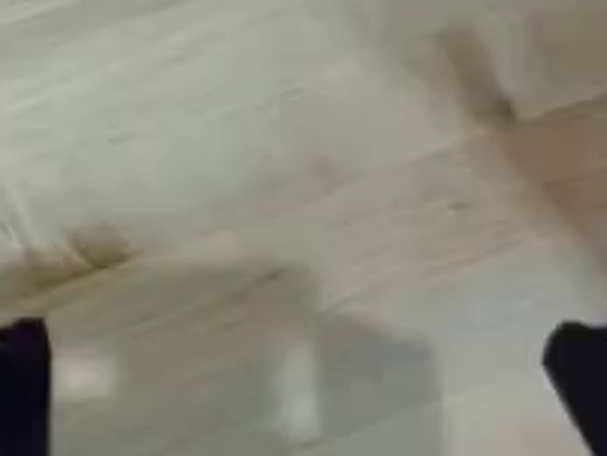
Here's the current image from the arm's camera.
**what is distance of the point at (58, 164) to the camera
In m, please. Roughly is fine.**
0.43 m.

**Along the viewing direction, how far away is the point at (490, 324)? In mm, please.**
457 mm.

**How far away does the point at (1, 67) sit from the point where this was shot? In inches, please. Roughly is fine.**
17 in.

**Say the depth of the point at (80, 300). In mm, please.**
421 mm.

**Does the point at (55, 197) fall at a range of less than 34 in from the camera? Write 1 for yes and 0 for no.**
1

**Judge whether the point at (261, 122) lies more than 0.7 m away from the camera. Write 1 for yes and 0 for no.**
0

